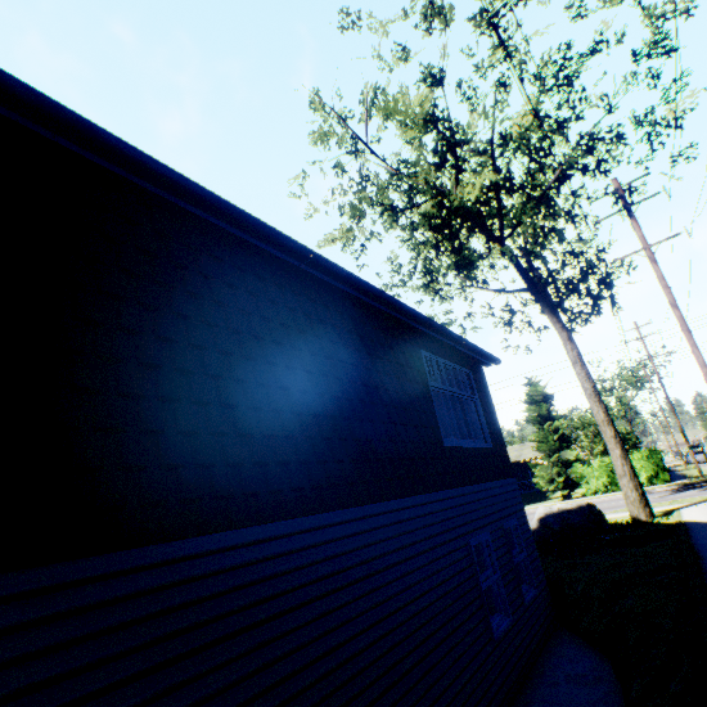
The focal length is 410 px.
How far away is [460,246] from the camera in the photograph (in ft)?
68.4

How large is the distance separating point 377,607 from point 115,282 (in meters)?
4.48

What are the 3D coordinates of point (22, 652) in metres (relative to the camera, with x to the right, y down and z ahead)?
(-1.90, 1.72, 2.36)

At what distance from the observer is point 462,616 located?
6195mm

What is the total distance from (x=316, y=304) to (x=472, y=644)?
5.76 meters

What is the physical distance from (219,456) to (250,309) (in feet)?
6.02

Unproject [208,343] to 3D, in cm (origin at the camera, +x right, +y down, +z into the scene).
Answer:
(-147, -9, 425)

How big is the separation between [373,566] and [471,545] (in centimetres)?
300

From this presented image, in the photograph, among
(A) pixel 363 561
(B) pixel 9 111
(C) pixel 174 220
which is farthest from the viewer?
(A) pixel 363 561

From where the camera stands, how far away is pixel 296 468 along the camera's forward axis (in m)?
4.57

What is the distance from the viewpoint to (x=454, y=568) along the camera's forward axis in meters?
6.53

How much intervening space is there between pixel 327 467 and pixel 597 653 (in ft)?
23.6

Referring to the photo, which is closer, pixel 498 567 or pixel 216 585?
pixel 216 585

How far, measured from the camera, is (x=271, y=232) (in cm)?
510

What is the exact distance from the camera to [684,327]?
12.8 m

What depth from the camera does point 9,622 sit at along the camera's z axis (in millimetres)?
2367

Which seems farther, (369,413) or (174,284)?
(369,413)

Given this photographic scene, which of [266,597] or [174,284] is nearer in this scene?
[266,597]

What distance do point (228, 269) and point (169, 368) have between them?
5.15ft

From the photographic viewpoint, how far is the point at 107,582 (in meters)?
2.80

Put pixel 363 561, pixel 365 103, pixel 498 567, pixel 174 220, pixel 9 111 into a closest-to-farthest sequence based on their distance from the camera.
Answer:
pixel 9 111 → pixel 174 220 → pixel 363 561 → pixel 498 567 → pixel 365 103

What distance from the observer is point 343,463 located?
207 inches

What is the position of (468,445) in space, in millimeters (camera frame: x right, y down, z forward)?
(2529, 2037, 8870)
